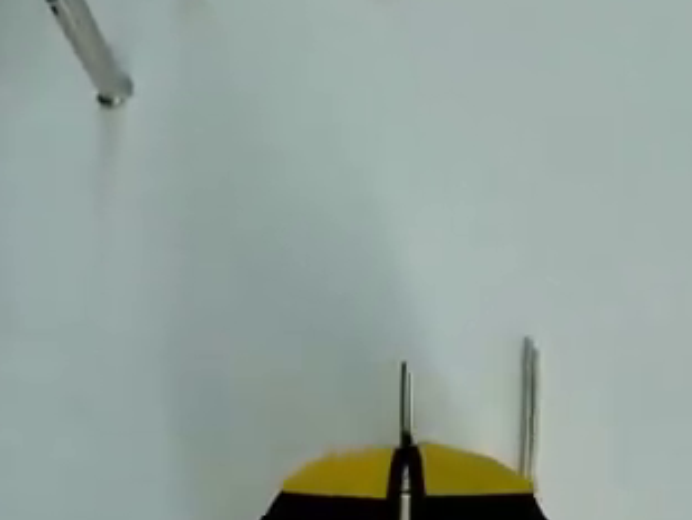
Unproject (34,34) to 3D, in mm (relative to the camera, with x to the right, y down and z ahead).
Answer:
(-194, -131, 217)

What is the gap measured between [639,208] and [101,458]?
0.701 ft

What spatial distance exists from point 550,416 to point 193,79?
19.1 cm

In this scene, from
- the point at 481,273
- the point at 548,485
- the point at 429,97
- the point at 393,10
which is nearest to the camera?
the point at 548,485

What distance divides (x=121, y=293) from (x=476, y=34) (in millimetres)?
184

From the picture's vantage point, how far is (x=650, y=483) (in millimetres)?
119

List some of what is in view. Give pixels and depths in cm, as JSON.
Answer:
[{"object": "thin cotter pin", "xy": [407, 405], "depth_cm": 13.6}]

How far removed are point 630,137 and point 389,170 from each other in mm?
106

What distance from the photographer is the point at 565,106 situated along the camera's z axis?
0.176 m

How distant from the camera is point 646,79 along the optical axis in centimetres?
18.3

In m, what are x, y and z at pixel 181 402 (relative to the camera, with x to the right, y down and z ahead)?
(-0.052, 0.045, 0.139)

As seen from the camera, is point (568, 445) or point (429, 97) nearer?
point (568, 445)

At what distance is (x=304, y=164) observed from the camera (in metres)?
0.169

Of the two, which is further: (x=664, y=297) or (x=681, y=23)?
(x=681, y=23)

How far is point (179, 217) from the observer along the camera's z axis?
163 millimetres

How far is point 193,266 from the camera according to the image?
15.6cm

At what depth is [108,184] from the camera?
0.171 m

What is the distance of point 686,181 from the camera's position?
0.526 ft
